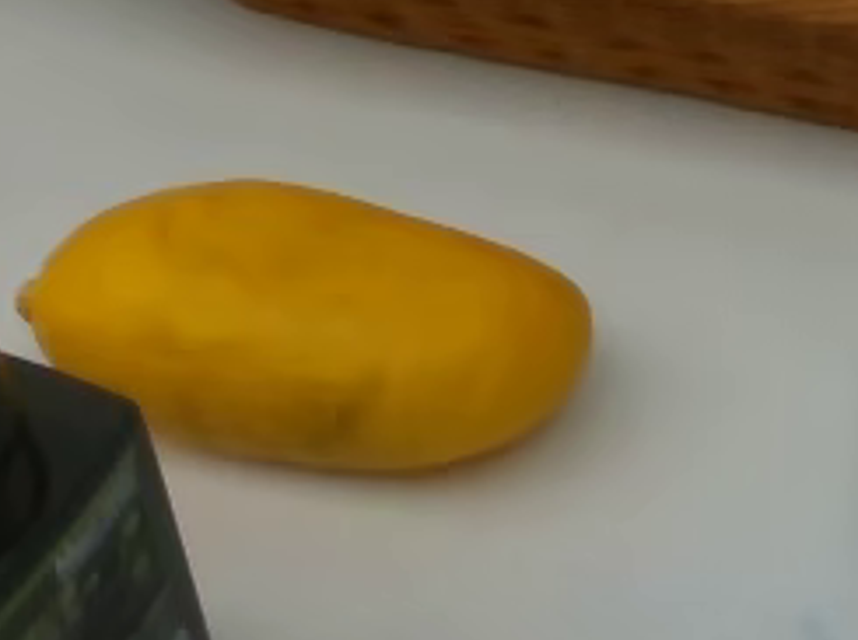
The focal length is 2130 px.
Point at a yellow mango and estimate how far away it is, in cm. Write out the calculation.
Location: (278, 320)
Opposite edges: (46, 266), (566, 395)
Span in the image = √((566 - 46)² + (395 - 266)²) = 536 px
Physical span ≈ 11.7 cm
Distance = focal length · physical span / span in the image = 2130 · 11.7 / 536 = 46.5 cm
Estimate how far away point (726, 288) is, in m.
0.531
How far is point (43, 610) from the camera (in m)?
0.345
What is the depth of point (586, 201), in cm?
55.2
